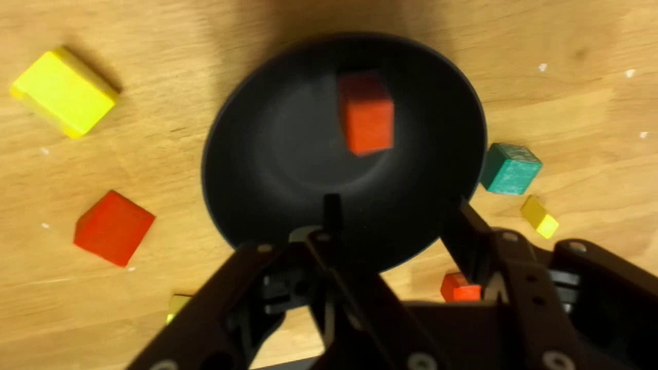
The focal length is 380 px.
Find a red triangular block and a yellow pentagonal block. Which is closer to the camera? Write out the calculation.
Red triangular block: at (113, 227), depth ≈ 28.2 cm
Yellow pentagonal block: at (64, 92), depth ≈ 20.8 cm
Comparison: 20.8 < 28.2
Answer: yellow pentagonal block
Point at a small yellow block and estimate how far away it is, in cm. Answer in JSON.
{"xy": [540, 217], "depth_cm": 33.4}
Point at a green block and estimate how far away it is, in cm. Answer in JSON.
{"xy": [512, 169], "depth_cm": 29.3}
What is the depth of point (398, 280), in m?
0.400
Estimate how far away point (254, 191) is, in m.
0.281
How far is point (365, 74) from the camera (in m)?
0.237
